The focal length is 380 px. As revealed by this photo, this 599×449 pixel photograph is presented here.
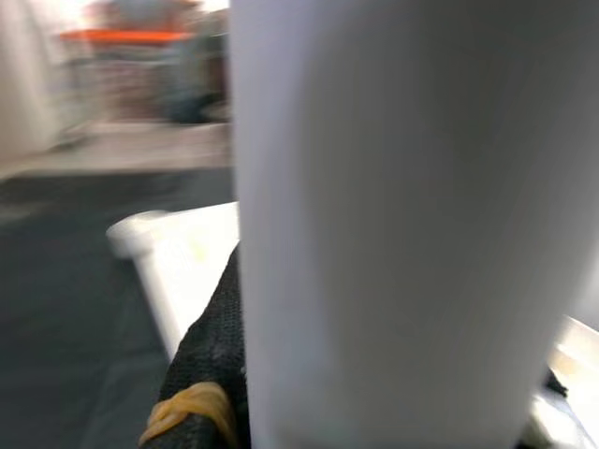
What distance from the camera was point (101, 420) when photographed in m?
0.293

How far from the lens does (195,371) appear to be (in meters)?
0.067

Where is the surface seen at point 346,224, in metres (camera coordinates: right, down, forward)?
(0.007, 0.001, 0.052)

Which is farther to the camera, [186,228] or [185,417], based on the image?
[186,228]

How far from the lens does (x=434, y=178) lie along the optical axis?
0.160 feet

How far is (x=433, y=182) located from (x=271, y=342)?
3.7 cm

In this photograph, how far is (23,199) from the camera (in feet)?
2.398

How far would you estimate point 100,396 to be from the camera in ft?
1.026

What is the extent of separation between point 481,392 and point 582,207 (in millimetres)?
34

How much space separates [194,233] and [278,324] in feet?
1.457

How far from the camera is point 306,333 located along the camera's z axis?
60 mm

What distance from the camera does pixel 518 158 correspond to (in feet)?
0.158

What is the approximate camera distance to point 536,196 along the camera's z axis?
0.051 meters

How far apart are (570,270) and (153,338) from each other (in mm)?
377

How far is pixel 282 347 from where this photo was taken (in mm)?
62

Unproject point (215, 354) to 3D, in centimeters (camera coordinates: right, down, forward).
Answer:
(-1.5, 2.5, 6.9)

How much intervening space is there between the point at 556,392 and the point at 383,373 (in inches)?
1.40

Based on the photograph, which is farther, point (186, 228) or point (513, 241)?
point (186, 228)

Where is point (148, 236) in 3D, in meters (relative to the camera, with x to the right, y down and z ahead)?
(-0.192, 0.022, 0.479)
